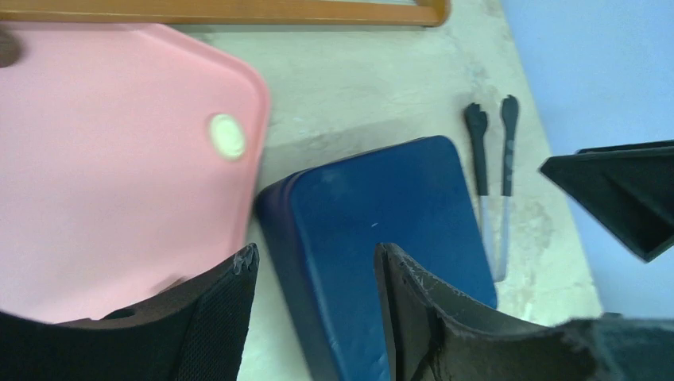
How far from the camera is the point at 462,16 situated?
1.618ft

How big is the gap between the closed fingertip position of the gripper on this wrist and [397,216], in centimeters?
13.3

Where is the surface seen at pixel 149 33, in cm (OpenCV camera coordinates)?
(-14.3, -11.9, 25.1)

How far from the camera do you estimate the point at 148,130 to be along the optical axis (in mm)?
242

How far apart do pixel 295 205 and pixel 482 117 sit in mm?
342

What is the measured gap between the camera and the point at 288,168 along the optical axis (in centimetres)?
30.1

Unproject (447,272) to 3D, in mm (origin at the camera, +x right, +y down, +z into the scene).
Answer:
(91, 68, 294)

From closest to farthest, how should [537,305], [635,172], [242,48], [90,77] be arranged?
[635,172]
[90,77]
[242,48]
[537,305]

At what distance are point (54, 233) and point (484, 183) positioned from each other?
17.09 inches

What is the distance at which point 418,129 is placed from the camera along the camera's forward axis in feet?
1.315

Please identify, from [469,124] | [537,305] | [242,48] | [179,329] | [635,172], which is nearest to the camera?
[179,329]

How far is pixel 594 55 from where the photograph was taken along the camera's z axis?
1.713 ft

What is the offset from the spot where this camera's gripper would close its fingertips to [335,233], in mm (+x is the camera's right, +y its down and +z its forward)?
(3, 3, 89)

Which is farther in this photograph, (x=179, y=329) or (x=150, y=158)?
(x=150, y=158)

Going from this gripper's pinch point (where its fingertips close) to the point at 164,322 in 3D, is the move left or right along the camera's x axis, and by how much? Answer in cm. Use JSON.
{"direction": "left", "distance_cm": 2.8}

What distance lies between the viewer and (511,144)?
417 mm

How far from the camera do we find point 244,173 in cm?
27.4

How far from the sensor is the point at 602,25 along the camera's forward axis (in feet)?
1.657

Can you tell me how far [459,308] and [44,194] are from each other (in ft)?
0.800

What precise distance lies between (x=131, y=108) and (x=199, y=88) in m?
0.051

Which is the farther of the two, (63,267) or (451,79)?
(451,79)

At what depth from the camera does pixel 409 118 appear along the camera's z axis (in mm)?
396

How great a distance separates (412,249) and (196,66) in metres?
0.226

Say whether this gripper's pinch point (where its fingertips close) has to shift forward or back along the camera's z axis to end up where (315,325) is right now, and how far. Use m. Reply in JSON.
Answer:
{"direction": "forward", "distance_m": 0.085}

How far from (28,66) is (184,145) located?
0.098 m

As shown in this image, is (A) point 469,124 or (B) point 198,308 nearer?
(B) point 198,308

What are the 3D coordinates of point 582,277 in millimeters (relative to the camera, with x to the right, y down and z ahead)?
(405, 140, 567)
